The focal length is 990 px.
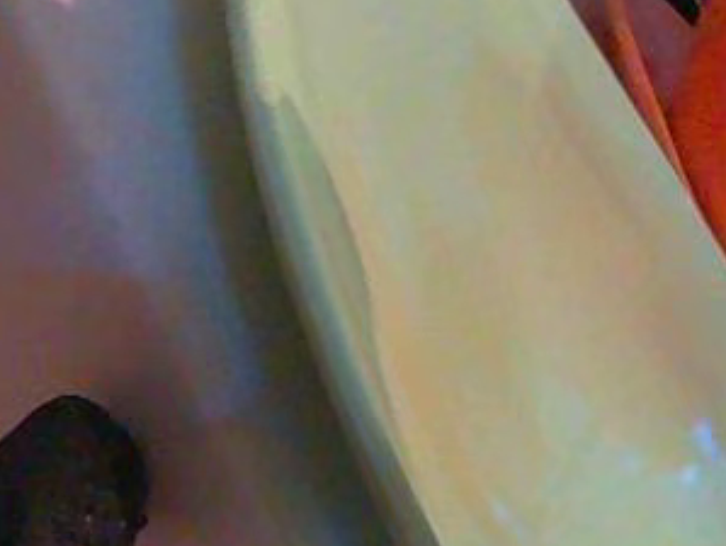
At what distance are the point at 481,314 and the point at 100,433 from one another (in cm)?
7.6

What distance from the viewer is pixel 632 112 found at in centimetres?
26.6

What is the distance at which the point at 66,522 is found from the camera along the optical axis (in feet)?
0.262

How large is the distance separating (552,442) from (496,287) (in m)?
0.027

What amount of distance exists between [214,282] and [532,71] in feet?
0.476

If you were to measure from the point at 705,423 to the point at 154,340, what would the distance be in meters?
0.162

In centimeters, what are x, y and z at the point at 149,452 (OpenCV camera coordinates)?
(-2.1, 1.8, 9.4)

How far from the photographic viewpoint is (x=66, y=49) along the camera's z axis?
9.7 centimetres

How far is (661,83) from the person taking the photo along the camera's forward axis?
0.341m

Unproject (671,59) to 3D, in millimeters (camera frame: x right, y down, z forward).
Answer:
(109, -75, 356)

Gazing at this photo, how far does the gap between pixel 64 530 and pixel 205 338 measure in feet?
0.076

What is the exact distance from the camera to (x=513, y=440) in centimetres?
14.0

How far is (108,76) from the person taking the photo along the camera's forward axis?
0.099m

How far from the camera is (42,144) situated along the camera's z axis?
94 mm

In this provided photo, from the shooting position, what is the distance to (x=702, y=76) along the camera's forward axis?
0.330 m

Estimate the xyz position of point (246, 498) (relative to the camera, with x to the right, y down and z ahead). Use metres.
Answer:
(-0.011, 0.022, 0.092)

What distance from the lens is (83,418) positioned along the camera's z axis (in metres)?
0.086
